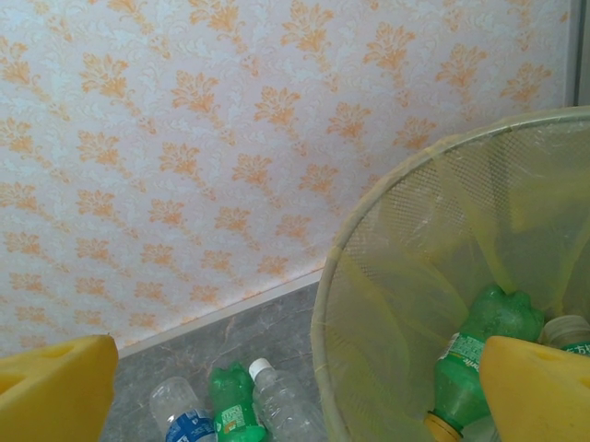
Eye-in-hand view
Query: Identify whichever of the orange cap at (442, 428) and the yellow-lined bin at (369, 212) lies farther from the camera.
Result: The more distant is the orange cap.
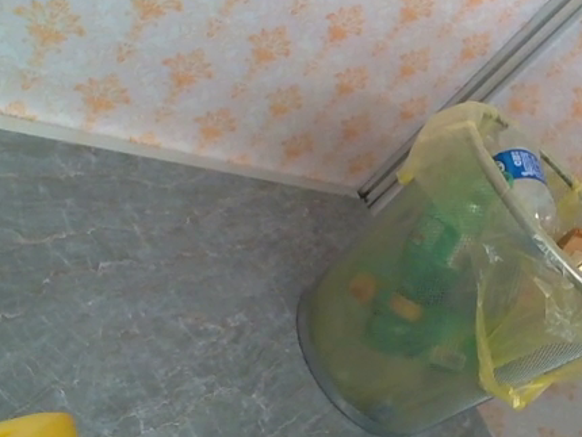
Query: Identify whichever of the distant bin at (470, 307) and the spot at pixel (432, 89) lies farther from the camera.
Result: The more distant is the spot at pixel (432, 89).
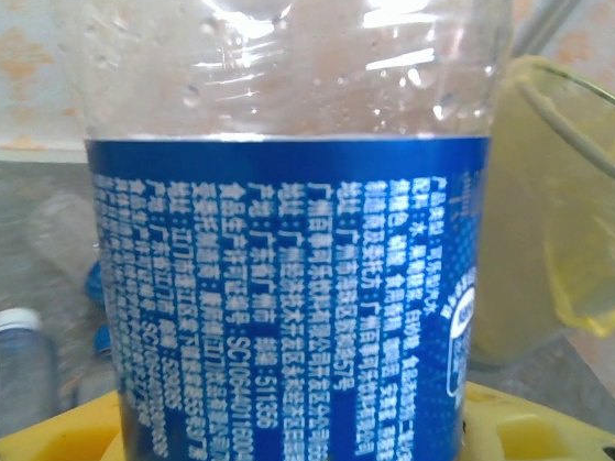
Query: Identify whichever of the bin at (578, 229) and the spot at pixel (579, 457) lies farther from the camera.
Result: The more distant is the bin at (578, 229).
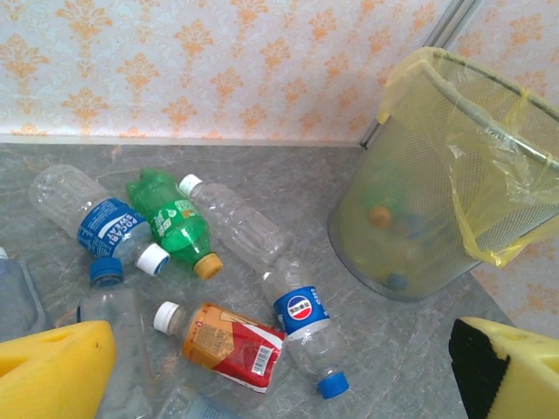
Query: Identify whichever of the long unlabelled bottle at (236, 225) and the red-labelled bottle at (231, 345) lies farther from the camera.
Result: The more distant is the long unlabelled bottle.
